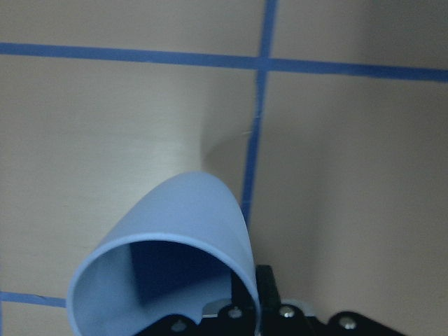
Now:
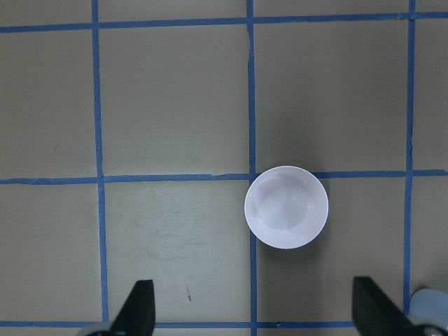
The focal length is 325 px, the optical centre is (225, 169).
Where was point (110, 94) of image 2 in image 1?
[12, 167]
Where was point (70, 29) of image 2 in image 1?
out of view
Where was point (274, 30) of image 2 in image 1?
[300, 87]
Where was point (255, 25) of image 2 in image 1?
[268, 72]
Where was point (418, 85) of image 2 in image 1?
out of view
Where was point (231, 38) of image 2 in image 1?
[221, 95]
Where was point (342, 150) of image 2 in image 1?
[390, 302]
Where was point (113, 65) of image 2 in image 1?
[15, 120]
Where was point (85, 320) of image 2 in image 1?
out of view
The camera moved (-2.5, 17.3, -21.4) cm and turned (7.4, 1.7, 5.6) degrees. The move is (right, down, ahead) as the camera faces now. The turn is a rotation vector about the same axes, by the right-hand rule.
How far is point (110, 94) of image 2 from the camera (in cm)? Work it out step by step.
Match in image 1: (12, 167)
Lens distortion: small
Corrected for the turn = (12, 167) rotated by (-7.4, -1.7, -5.6) degrees = (-2, 232)
Disparity in y = 232 - 94 = 138 px
Pixels from centre = 232 - 169 = 63 px
Depth = (focal length * move down - pixels from centre * move ahead) / disparity = (325 * 17.3 - 63 * (-21.4)) / 138 = (5622.5 - (-1348.2)) / 138 = 6970.7 / 138 = 50.5 cm
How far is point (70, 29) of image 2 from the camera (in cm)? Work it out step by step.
Match in image 1: out of view, so can't triangulate
Depth ~ 49.9 cm
